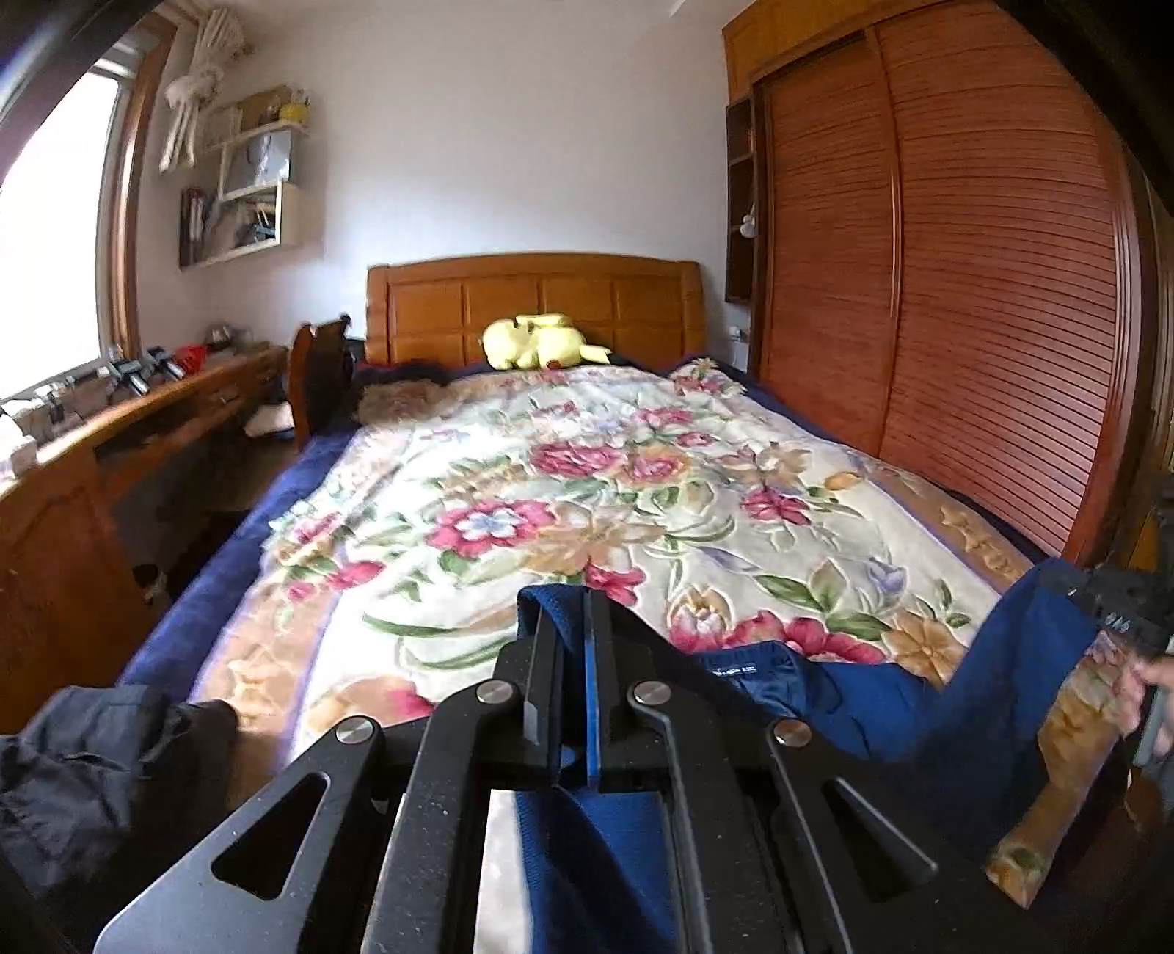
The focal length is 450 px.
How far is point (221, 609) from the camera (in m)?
0.461
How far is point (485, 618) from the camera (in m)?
0.508
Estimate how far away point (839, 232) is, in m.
1.008
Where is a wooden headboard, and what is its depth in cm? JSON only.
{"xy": [633, 306], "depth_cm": 172.0}
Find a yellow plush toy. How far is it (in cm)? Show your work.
Pixel: (523, 343)
Edges: (482, 345), (585, 339)
Size in the image = √((585 - 482)² + (345 - 339)²) = 103 px
Physical size ≈ 36.5 cm
Distance = focal length × physical size / size in the image = 450 × 36.5 / 103 = 159.5 cm
